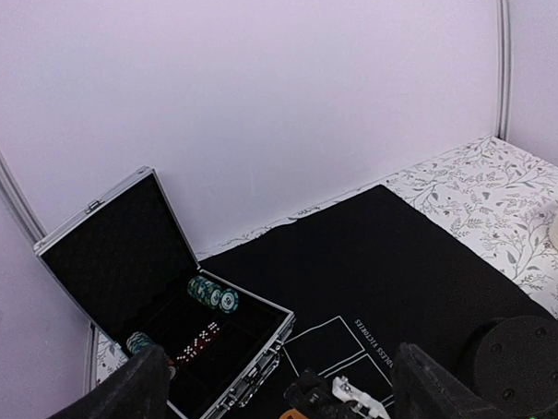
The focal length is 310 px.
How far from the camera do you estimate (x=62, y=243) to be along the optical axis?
1.101ft

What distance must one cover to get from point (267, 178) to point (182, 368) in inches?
14.91

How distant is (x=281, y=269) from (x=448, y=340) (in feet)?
0.986

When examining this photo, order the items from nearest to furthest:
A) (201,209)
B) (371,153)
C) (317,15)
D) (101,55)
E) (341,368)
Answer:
(341,368) < (101,55) < (317,15) < (201,209) < (371,153)

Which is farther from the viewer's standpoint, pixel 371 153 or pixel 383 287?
pixel 371 153

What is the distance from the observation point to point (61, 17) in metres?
0.347

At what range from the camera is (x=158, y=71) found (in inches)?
17.74

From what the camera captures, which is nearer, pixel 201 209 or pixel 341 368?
pixel 341 368

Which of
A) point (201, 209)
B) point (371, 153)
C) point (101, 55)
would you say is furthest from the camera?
point (371, 153)

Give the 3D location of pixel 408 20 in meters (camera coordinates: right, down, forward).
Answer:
(0.272, -0.397, 0.542)

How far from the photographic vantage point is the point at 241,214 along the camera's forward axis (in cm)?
63.0

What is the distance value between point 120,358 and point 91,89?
1.462ft

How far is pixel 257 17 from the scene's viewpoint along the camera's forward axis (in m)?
0.460

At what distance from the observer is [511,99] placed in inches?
27.90

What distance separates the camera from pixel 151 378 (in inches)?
3.20

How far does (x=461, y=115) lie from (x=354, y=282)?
56.4 centimetres

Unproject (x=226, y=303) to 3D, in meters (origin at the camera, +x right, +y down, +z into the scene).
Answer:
(-0.083, 0.148, 0.477)

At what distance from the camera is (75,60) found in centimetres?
38.9

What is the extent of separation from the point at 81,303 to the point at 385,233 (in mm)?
518

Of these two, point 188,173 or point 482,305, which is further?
point 188,173

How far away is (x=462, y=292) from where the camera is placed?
0.411 m

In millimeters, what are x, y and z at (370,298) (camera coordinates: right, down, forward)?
(139, 135, 452)

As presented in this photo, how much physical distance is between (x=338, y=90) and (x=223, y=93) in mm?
224
